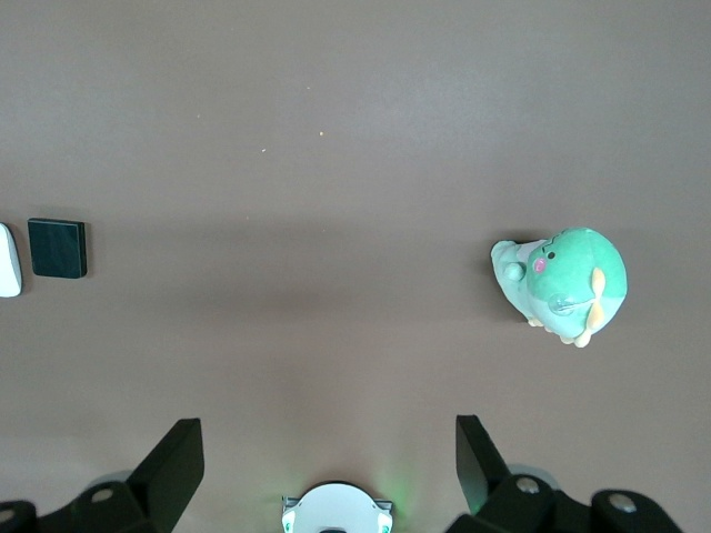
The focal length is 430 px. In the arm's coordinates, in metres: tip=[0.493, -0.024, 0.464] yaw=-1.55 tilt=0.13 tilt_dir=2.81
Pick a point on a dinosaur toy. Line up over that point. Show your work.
Dinosaur toy: at (563, 284)
Where the gripper would land: (361, 233)
Gap right in the picture ≈ 0.219 m
Gap up in the picture ≈ -0.031 m
Picture right, in the arm's axes = (cos(yaw), sin(yaw)) = (cos(-1.55), sin(-1.55)) = (0.021, -1.000)
Picture up, in the arm's axes = (-sin(yaw), cos(yaw)) = (1.000, 0.021)
Move = gap right × picture right + gap up × picture up = 0.219 × (0.021, -1.000) + (-0.031) × (1.000, 0.021) = (-0.026, -0.220) m
New position = tip + move = (0.493, -0.024) + (-0.026, -0.220) = (0.467, -0.244) m
Distance to move = √((-0.026)² + (-0.220)²) = 0.222 m
Already lined up (within 0.02 m)? 0.222 ≥ 0.02, so no
